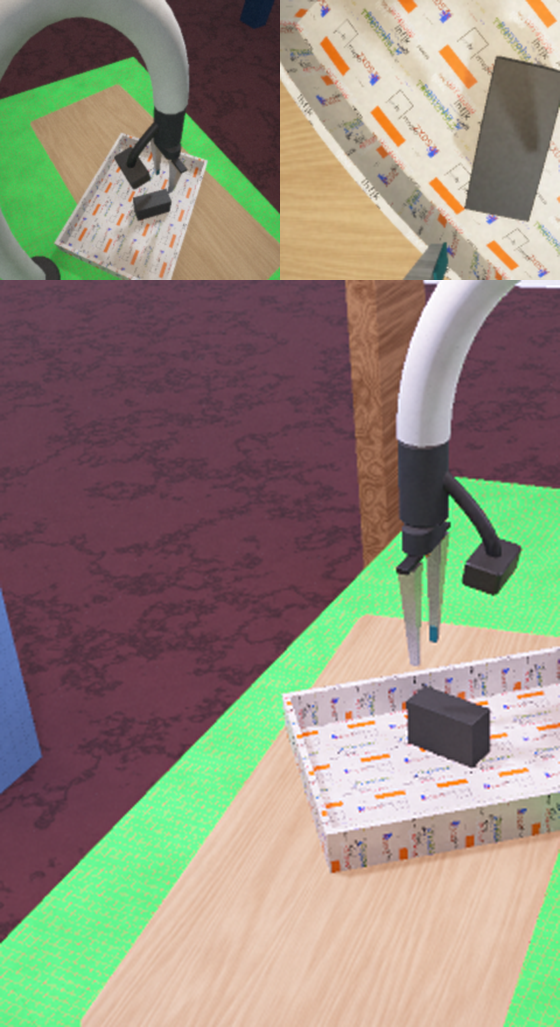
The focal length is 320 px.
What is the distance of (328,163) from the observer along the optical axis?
23.4cm

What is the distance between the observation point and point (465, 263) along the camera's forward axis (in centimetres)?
19.5

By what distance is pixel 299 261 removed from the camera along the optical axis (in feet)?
0.896

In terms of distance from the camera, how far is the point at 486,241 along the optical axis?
0.700 feet

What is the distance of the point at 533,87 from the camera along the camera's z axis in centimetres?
13.1

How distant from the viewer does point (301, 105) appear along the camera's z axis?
0.178 meters

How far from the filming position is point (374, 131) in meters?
0.213

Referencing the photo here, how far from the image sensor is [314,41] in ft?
0.689
